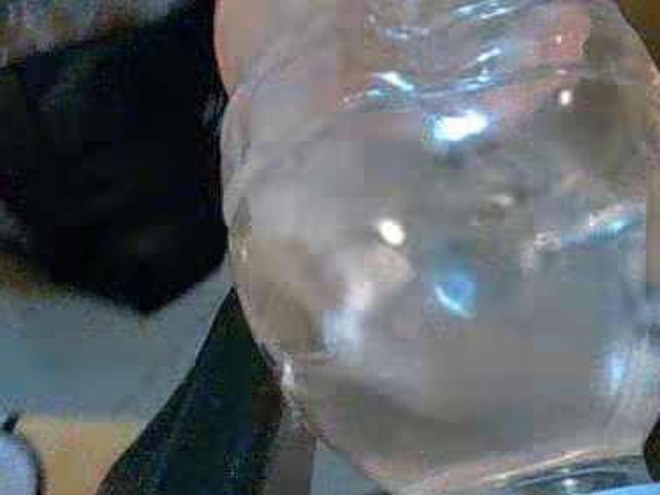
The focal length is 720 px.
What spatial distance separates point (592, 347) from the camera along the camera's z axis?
0.065 metres

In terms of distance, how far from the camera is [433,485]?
69 millimetres

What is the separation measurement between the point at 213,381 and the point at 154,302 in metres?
0.904

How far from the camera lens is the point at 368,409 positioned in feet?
0.228

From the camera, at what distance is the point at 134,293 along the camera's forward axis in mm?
944

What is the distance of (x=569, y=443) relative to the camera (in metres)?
0.065

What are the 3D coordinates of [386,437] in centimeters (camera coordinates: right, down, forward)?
(0.6, 1.9, 7.0)

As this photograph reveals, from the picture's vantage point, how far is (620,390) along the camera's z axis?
0.065 m

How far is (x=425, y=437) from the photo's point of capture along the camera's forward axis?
68 mm

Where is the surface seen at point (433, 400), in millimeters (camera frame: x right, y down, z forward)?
(10, 14, 66)

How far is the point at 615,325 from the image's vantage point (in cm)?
6.6

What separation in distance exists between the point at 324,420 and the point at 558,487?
0.024 m

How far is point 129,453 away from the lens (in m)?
0.068

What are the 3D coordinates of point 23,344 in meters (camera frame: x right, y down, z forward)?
(-0.378, 0.121, 0.943)

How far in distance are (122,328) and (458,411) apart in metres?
0.909

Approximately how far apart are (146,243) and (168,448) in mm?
889
